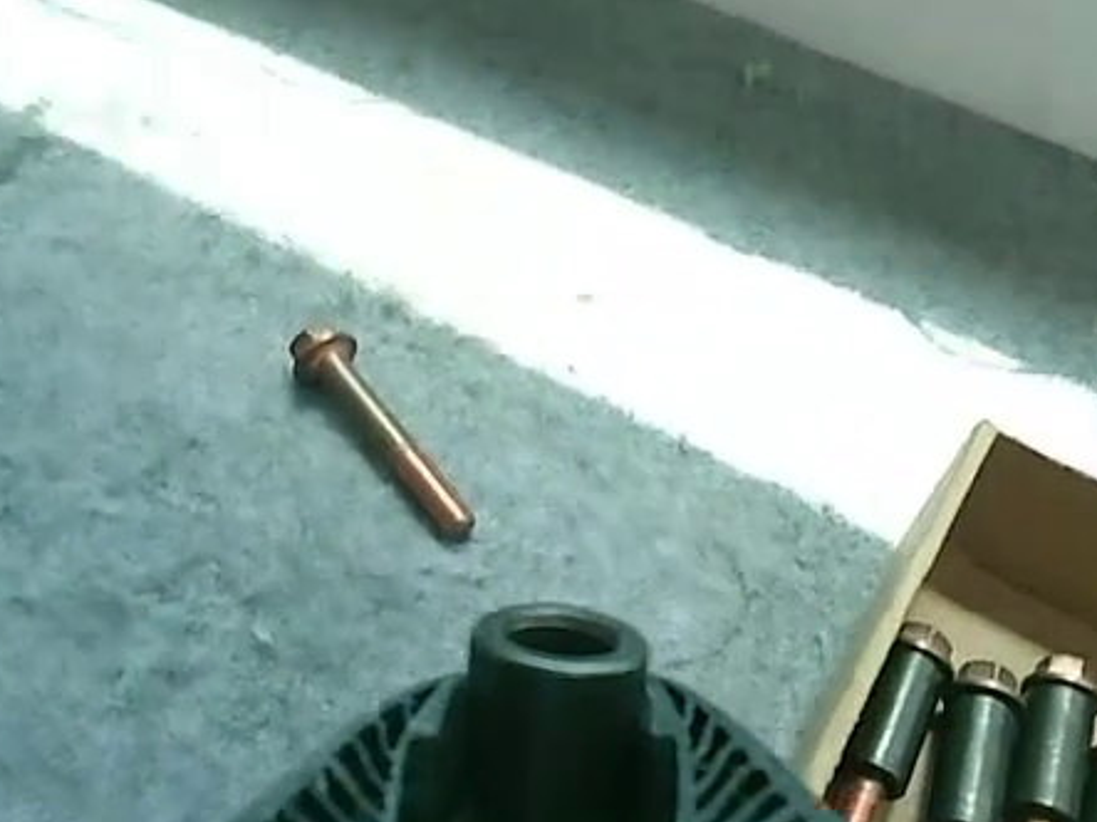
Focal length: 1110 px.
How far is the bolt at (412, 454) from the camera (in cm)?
32.8
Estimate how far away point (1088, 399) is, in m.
0.376
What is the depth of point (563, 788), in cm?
11.7
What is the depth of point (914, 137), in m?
0.441
